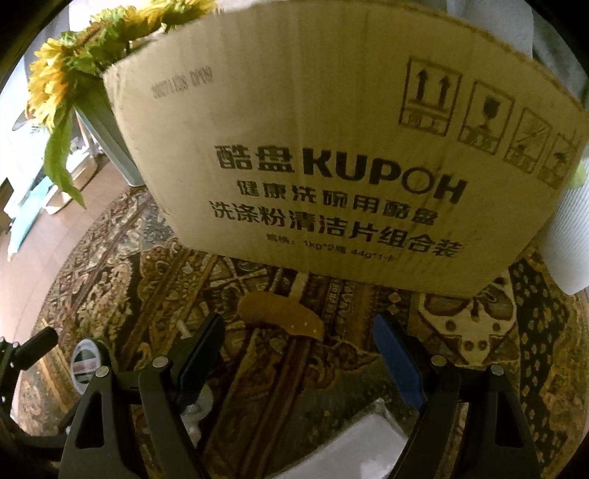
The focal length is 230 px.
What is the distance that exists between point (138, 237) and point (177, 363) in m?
0.177

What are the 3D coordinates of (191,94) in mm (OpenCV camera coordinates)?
(-41, -60, 64)

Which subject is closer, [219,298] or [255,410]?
[255,410]

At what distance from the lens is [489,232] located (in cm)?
7.8

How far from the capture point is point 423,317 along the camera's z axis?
0.130 meters

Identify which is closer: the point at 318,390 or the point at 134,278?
the point at 318,390

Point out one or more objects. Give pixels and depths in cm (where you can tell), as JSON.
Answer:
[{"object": "white ribbed pot", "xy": [568, 247]}, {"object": "white flat packet", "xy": [363, 442], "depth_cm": 8.0}, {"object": "cardboard box", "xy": [331, 155], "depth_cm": 7.6}]

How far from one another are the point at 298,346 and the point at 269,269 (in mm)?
58

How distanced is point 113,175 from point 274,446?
463 mm

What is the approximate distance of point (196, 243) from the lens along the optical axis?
0.159m

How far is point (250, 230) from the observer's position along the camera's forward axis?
5.01 inches

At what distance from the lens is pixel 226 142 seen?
81mm

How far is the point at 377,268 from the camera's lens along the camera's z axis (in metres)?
0.126

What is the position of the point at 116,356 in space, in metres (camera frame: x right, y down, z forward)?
(-0.137, 0.078, 0.118)

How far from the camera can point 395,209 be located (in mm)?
88

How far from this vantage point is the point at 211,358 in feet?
0.290

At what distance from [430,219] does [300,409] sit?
0.380ft

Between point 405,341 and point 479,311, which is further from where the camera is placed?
point 479,311
